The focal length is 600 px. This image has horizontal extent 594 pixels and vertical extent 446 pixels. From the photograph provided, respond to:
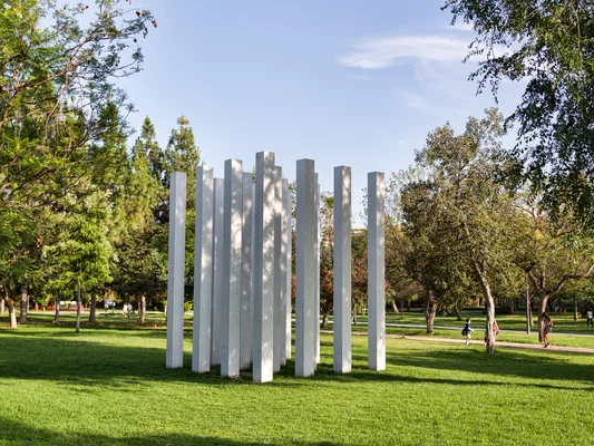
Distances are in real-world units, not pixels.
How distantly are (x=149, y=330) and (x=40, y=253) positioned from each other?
9.42 metres

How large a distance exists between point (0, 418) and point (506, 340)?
25640 millimetres

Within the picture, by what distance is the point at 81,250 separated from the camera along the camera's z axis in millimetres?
30521

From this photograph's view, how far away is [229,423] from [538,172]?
9.58m

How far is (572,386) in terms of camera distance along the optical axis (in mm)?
13998

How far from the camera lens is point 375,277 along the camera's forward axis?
15.7m

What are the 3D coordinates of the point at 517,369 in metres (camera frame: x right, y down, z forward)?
(6.39, 4.24, 17.43)

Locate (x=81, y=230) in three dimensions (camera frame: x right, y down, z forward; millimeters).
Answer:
(-10949, 369, 30615)

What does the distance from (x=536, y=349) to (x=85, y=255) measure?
863 inches

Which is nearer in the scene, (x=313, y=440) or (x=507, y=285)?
(x=313, y=440)

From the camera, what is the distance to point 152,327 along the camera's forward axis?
3937 centimetres

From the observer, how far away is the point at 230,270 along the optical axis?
1483 centimetres

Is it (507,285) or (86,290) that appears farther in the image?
(86,290)

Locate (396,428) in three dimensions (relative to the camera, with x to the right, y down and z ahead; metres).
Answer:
(1.52, 3.16, 9.24)

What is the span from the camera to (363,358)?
19.7 m

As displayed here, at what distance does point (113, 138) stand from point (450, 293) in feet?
47.9

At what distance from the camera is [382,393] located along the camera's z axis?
12.5 metres

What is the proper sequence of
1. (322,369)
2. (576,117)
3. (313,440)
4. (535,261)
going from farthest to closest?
(535,261) > (322,369) > (576,117) > (313,440)

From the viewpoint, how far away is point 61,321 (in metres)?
45.2

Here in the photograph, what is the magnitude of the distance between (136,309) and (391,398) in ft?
222

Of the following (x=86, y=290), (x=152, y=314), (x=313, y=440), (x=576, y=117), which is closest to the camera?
(x=313, y=440)

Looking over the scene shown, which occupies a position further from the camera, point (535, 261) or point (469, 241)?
point (535, 261)

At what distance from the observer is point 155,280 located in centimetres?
4080
